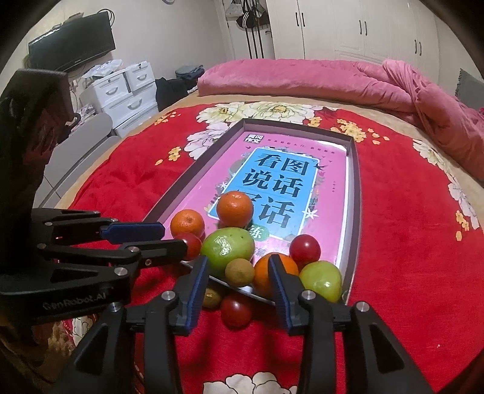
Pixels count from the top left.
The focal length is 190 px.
Input: the brown kiwi at x=239, y=271, width
Use mm. No need to be exact. Return JSON.
Output: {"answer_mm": 23}
